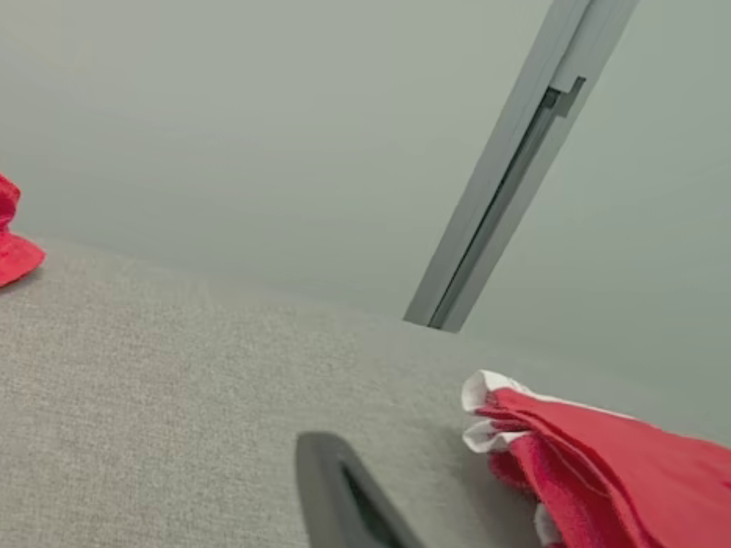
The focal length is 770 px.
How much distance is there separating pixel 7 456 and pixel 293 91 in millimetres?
511

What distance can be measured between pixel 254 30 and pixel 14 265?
0.38m

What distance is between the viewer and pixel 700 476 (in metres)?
0.30

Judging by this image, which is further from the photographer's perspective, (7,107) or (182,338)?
(7,107)

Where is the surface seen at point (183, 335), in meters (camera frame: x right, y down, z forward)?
(-0.083, 0.029, 0.358)

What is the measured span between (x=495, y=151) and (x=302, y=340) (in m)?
0.41

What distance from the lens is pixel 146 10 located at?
2.099ft

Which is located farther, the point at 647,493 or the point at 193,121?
the point at 193,121

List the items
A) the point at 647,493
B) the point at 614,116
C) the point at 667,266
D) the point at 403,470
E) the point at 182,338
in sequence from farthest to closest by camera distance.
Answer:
the point at 667,266 > the point at 614,116 > the point at 182,338 > the point at 403,470 > the point at 647,493

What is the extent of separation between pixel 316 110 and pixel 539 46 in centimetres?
18.9

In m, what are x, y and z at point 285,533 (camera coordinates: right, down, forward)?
(-0.025, 0.086, 0.256)

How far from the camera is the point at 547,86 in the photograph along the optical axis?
752 mm

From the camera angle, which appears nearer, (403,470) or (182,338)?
(403,470)

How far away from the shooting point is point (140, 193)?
0.70 metres

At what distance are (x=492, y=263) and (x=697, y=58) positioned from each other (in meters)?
0.24

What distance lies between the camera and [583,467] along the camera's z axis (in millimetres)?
272

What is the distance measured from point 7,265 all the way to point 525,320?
60.5 cm

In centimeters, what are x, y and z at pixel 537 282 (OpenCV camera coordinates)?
(16.1, 1.1, 83.5)

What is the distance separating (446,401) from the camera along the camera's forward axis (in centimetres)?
38.9

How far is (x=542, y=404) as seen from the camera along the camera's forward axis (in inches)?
12.17

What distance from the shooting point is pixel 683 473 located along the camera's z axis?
29.6 centimetres

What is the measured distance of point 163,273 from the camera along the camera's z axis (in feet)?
1.43

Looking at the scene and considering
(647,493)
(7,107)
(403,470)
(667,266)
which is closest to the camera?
(647,493)
